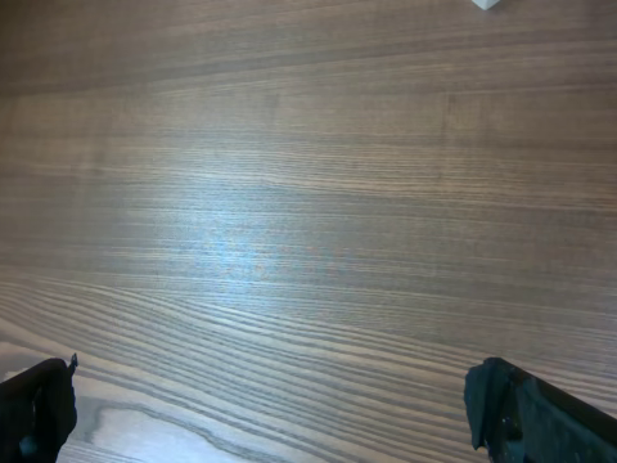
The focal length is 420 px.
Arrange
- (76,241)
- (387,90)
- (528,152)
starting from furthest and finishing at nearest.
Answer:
(76,241)
(387,90)
(528,152)

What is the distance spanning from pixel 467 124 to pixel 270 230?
20.1 centimetres

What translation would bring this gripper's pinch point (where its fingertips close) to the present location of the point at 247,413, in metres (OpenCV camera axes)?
(-0.046, 0.126, 0.268)

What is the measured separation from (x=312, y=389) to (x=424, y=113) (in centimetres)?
26.6

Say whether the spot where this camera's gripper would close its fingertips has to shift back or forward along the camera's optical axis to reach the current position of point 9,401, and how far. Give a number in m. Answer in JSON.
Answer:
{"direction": "back", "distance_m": 0.024}

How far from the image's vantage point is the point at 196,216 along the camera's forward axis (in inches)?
16.35

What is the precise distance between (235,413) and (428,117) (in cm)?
31.8

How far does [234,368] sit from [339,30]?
13.76 inches

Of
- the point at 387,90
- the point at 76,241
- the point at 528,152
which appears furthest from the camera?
the point at 76,241

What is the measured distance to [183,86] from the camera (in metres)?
0.456

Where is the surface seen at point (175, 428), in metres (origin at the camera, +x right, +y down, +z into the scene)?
(-0.122, 0.181, 0.373)

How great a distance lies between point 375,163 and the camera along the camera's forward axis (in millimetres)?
390

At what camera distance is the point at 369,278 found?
1.207 feet

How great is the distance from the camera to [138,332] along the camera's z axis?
40.0 centimetres

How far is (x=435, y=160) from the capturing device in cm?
38.0

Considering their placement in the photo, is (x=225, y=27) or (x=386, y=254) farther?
(x=225, y=27)

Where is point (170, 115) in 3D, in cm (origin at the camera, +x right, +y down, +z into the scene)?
(-15.3, -12.9, 45.1)

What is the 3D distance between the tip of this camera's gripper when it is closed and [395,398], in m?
0.279

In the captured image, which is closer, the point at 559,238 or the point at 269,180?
the point at 559,238

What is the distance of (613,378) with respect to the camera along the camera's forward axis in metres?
0.318

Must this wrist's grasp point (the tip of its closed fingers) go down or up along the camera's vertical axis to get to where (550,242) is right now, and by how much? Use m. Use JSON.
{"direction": "up", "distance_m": 0.025}

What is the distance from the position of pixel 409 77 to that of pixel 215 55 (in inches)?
8.32

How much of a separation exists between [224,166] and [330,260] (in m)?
0.147

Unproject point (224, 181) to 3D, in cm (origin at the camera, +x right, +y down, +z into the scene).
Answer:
(-8.6, -5.0, 41.8)

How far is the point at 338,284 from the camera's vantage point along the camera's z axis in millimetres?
372

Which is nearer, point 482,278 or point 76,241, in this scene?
point 482,278

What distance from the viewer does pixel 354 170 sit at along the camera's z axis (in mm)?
393
